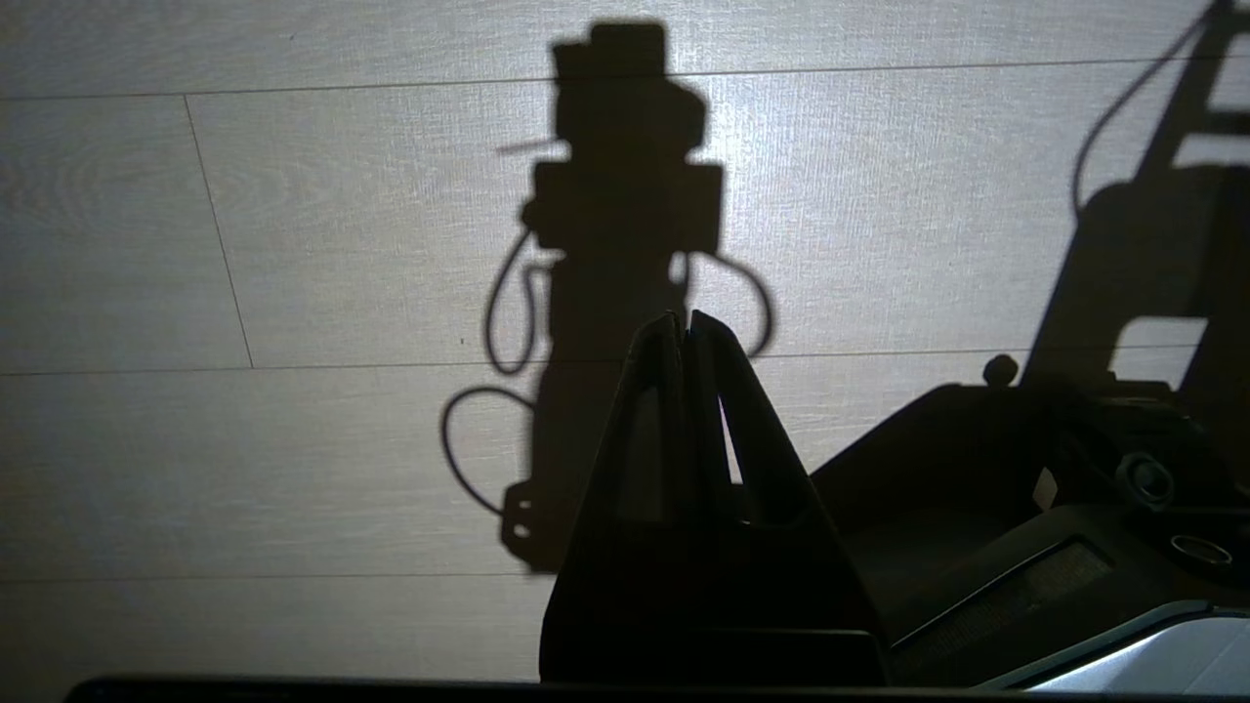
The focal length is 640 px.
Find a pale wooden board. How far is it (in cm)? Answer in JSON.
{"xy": [114, 286], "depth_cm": 47.0}
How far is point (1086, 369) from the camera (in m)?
0.476
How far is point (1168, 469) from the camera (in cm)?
33.3
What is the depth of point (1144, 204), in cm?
43.5
